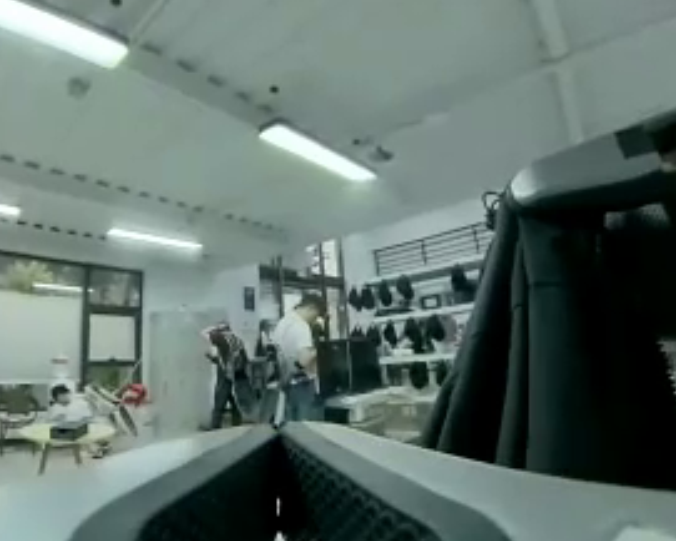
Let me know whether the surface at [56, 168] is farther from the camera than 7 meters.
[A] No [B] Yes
A

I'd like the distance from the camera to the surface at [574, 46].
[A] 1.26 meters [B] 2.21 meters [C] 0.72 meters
B

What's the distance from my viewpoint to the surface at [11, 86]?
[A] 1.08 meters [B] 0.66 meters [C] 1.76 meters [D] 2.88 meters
C

